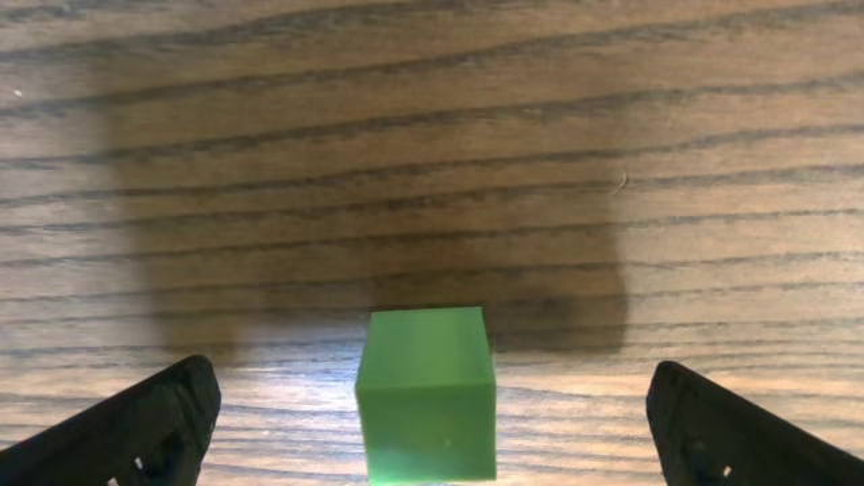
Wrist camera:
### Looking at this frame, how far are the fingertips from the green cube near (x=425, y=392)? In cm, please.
Around 1.6 centimetres to the green cube near (x=425, y=392).

